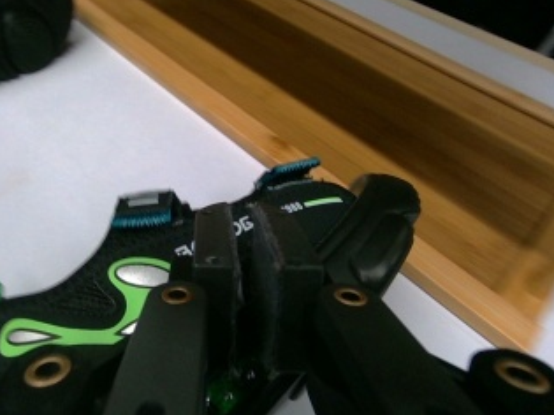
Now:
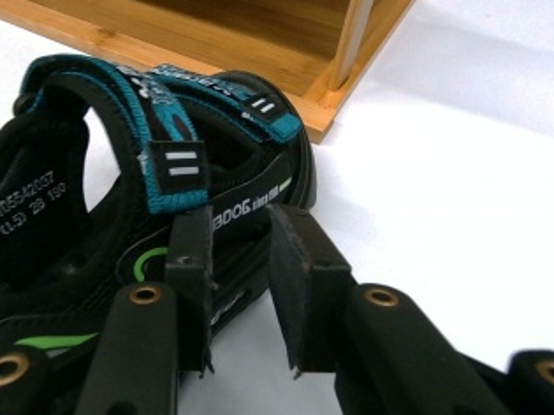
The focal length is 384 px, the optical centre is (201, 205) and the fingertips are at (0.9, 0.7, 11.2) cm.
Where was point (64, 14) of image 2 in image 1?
[231, 104]
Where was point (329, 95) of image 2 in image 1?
[532, 302]
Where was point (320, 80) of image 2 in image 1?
[520, 276]
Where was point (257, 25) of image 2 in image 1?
[439, 176]
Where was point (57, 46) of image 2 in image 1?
[224, 140]
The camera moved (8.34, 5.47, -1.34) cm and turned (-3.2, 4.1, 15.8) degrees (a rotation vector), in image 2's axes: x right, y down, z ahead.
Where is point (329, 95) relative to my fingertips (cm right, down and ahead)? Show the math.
In image 1: (532, 302)
Lens distortion: small
Corrected for the turn = (532, 302) rotated by (3.2, -4.1, -15.8) degrees = (495, 191)
Parallax in x = 495 - 329 = 166 px
Pixels from centre = 495 - 201 = 294 px
Depth = (focal length * move right - pixels from centre * move ahead) / parallax = (384 * 8.34 - 294 * (-1.34)) / 166 = (3202.56 - (-393.96)) / 166 = 3596.52 / 166 = 21.7 cm
Right of the camera = (x - centre x) * depth / focal length = (329 - 201) * 21.7 / 384 = 7.2 cm
Down from the camera = (y - centre y) * depth / focal length = (95 - 205) * 21.7 / 384 = -6.2 cm
From the fingertips = (right, down, depth) - fingertips = (7.2, -6.2, 21.7) - (0.9, 0.7, 11.2) = (6.3, -6.9, 10.5) cm
Would closing now pinch that exact spot? no
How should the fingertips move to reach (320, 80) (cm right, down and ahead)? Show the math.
In image 1: (520, 276)
Lens distortion: small
Corrected for the turn = (520, 276) rotated by (3.2, -4.1, -15.8) degrees = (480, 171)
Parallax in x = 480 - 320 = 160 px
Pixels from centre = 480 - 201 = 279 px
Depth = (focal length * move right - pixels from centre * move ahead) / parallax = (384 * 8.34 - 279 * (-1.34)) / 160 = (3202.56 - (-373.86)) / 160 = 3576.42 / 160 = 22.4 cm
Right of the camera ≈ 7.0 cm
Down from the camera ≈ -7.4 cm
From the fingertips = (right, down, depth) - fingertips = (7.0, -7.4, 22.4) - (0.9, 0.7, 11.2) = (6.1, -8.1, 11.2) cm
Would closing now pinch that exact spot? no
